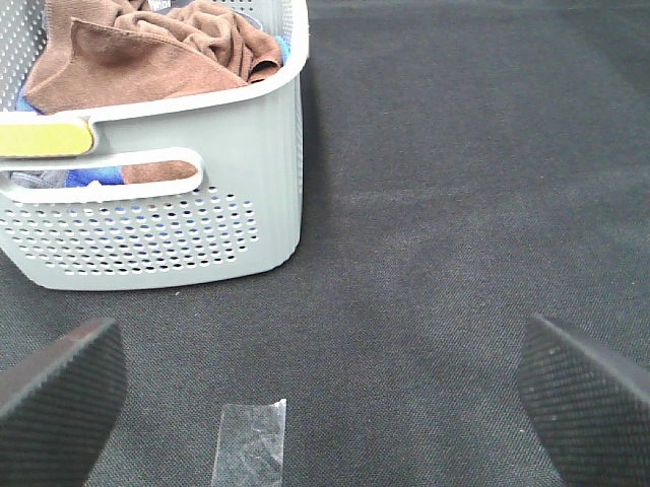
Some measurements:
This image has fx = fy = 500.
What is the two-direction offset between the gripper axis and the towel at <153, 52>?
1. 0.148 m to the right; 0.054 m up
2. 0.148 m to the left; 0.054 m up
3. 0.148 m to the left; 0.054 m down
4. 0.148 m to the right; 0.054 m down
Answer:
2. 0.148 m to the left; 0.054 m up
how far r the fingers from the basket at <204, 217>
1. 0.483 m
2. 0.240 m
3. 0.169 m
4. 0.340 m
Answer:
2. 0.240 m
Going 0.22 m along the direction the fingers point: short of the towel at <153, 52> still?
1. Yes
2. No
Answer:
1. Yes
